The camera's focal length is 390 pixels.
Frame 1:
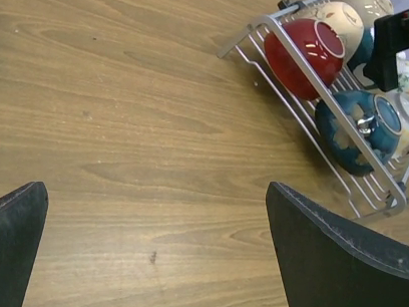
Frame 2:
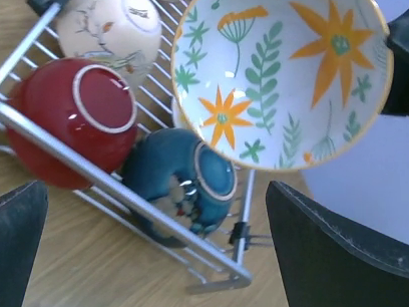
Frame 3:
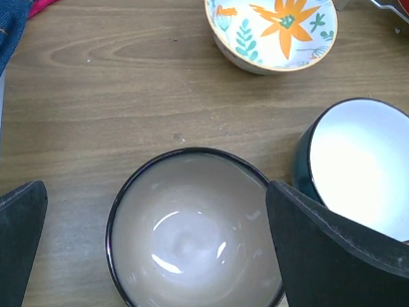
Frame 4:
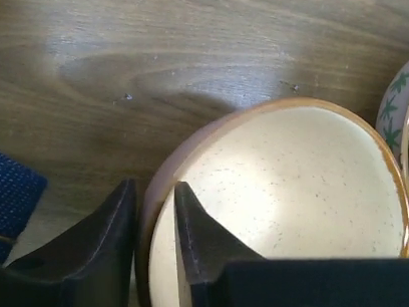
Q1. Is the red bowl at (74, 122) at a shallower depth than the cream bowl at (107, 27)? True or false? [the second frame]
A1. true

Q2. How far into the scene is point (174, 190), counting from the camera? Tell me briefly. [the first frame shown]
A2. I'd estimate 16.2 inches.

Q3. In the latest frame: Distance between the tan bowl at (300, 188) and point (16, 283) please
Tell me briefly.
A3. Around 6.2 inches.

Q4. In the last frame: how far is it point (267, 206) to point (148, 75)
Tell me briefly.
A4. About 3.3 inches apart.

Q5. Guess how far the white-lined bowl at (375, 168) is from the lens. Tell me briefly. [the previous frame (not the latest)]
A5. Roughly 13.6 inches from the viewpoint.

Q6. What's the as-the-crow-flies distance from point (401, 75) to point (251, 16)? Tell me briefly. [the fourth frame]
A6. They're about 2.9 inches apart.

